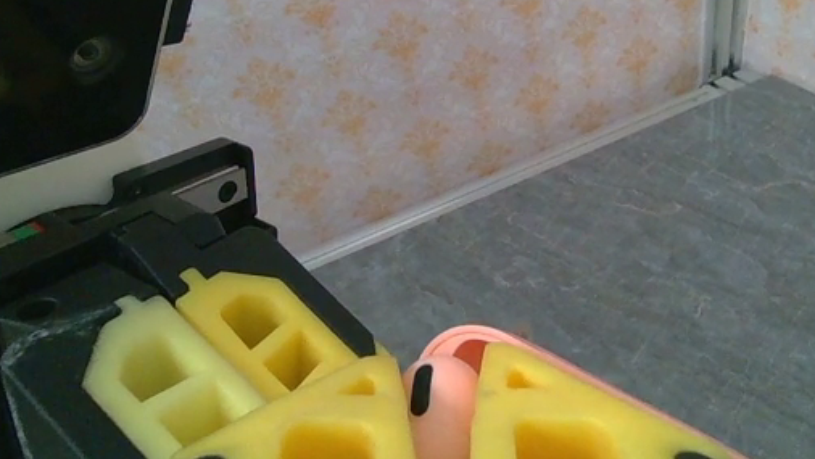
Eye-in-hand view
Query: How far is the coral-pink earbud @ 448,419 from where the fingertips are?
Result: 8 mm
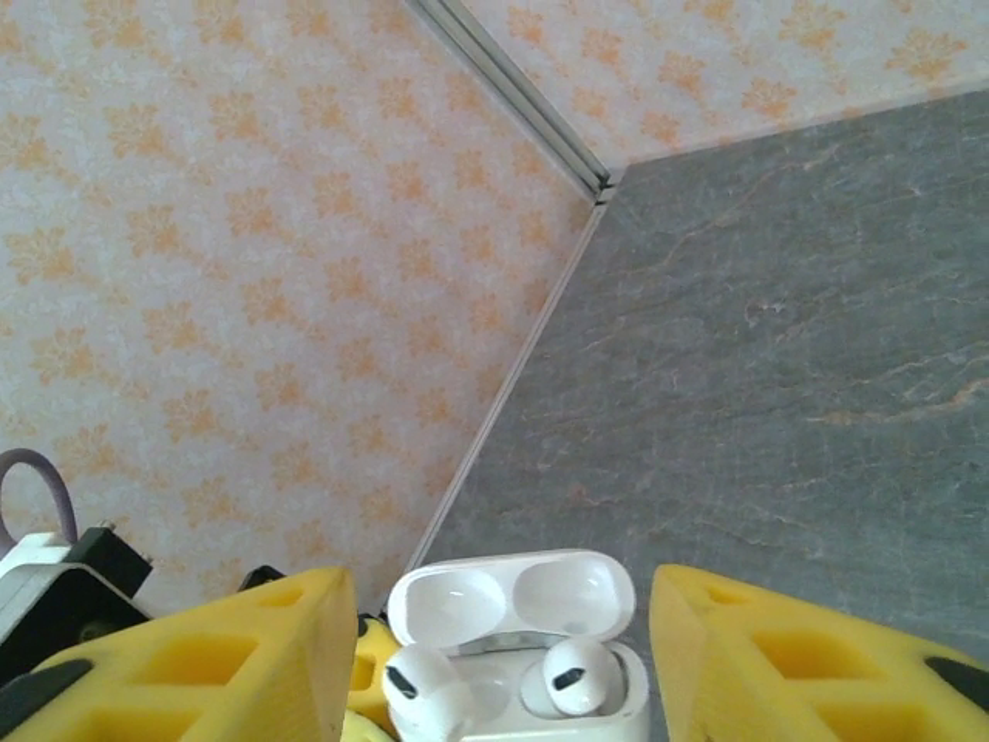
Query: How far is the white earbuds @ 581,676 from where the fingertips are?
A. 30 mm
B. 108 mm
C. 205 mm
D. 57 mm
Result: D.
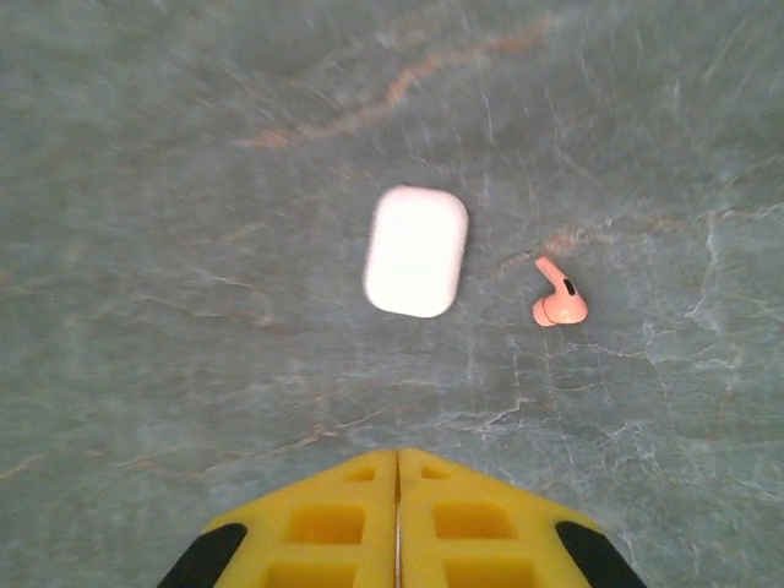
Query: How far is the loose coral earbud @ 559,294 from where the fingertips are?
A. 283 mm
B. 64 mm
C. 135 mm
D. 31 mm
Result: C.
